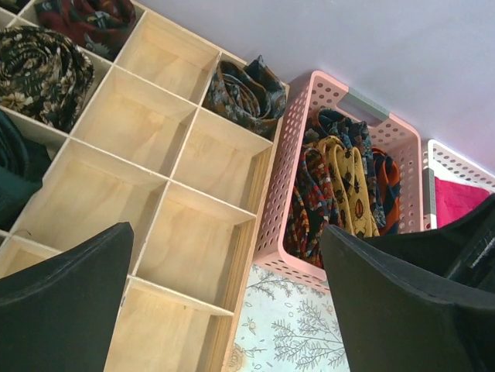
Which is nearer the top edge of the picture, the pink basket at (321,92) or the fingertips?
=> The pink basket at (321,92).
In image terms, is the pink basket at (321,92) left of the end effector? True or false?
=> False.
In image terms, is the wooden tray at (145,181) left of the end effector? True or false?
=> True.
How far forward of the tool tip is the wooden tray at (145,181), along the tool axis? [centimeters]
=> 16 centimeters.
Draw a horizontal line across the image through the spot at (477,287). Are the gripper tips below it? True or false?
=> False.
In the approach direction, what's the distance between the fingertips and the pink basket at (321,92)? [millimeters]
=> 348 millimeters.
